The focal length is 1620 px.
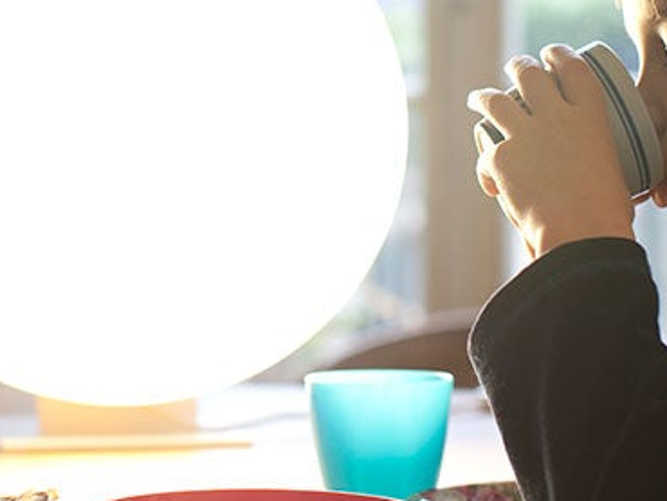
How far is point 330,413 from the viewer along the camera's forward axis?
97cm

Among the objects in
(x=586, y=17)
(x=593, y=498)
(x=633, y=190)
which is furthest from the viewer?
(x=586, y=17)

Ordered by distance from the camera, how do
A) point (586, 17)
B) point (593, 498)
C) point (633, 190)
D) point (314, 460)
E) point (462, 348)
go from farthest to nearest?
point (586, 17), point (462, 348), point (314, 460), point (633, 190), point (593, 498)

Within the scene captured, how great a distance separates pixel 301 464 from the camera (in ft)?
3.94

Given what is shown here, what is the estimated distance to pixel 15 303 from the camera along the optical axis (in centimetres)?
105

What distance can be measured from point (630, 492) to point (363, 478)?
285 millimetres

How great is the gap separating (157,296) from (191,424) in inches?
12.8

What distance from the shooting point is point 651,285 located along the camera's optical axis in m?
0.77

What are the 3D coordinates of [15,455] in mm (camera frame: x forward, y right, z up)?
(1247, -240, -154)

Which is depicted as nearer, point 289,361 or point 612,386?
point 612,386

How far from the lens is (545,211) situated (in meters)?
0.83

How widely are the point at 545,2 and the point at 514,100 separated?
1.72m

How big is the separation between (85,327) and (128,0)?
0.21 m

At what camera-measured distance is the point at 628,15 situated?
1016mm

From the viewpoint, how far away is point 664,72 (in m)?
0.96

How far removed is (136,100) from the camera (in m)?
1.03

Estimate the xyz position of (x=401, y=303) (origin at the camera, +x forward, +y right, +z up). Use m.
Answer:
(2.72, 0.11, -0.09)

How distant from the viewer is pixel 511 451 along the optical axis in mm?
749

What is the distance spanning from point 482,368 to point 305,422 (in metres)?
0.71

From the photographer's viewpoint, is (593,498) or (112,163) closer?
(593,498)

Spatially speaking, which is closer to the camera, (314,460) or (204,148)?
(204,148)

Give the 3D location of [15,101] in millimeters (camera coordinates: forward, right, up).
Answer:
(1026, -200, 94)

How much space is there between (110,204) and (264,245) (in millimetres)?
101
